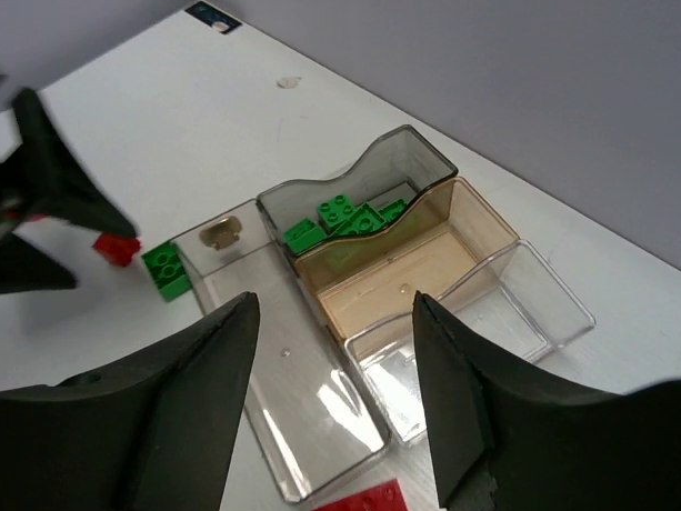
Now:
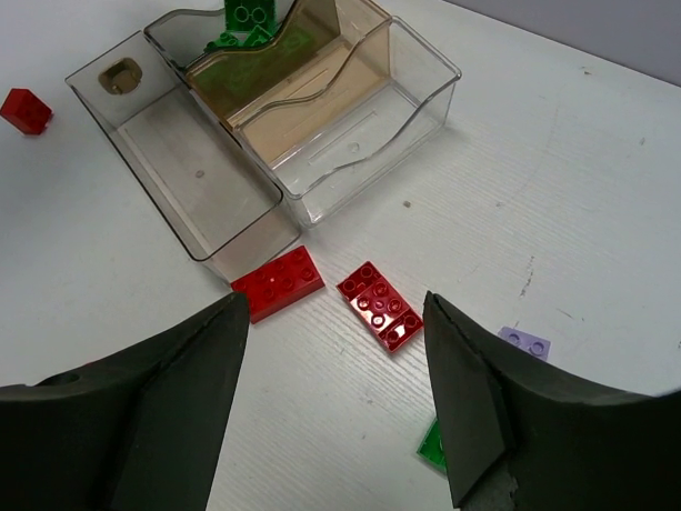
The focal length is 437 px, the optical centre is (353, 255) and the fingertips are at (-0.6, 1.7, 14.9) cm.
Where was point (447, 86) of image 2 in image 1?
[580, 333]
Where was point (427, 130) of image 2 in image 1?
[539, 348]
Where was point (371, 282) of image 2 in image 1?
out of view
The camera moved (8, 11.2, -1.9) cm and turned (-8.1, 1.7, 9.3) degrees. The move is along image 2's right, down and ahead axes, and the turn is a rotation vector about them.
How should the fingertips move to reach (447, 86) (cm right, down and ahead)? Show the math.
Same point in image 1: (580, 333)
Lens distortion: small
With the camera's turn undone = (580, 333) rotated by (8.1, -1.7, -9.3) degrees = (566, 234)
Shift in y = 234 - 86 = 148 px
Pixels from centre = 234 - 255 = -21 px
Depth = (focal length · move down - pixels from centre · move ahead) / shift = (437 · 11.2 - (-21) · (-1.9)) / 148 = (4894.4 - 39.9) / 148 = 4854.5 / 148 = 32.8 cm
Right of the camera = (x - centre x) · depth / focal length = (447 - 353) · 32.8 / 437 = 7.1 cm
Down from the camera = (y - centre y) · depth / focal length = (86 - 255) · 32.8 / 437 = -12.7 cm
From the fingertips = (right, down, depth) - fingertips = (7.1, -12.7, 32.8) - (-0.6, 1.7, 14.9) = (7.7, -14.4, 17.9) cm
Would the fingertips close on that exact spot? no
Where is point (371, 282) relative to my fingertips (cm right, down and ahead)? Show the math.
Same point in image 1: out of view, so can't triangulate
Depth ≈ 31.9 cm
Right of the camera = (x - centre x) · depth / focal length = (371 - 353) · 31.9 / 437 = 1.3 cm
Down from the camera = (y - centre y) · depth / focal length = (282 - 255) · 31.9 / 437 = 2.0 cm
From the fingertips = (right, down, depth) - fingertips = (1.3, 2.0, 31.9) - (-0.6, 1.7, 14.9) = (1.9, 0.3, 17.0) cm
Would the fingertips close on that exact spot? no
